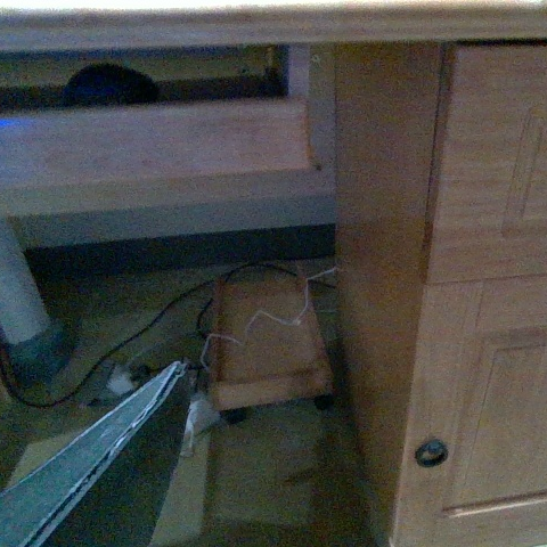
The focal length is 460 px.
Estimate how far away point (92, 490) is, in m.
0.067
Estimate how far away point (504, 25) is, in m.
0.283
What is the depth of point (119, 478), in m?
0.073
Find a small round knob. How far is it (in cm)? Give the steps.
Position in the image: (430, 454)
Edges: (419, 465), (442, 442)
Apparent span = √((442 - 419)² + (465 - 442)²) = 33 px
Physical span ≈ 4.2 cm
Depth = focal length × physical span / apparent span = 460 × 4.2 / 33 = 58.5 cm
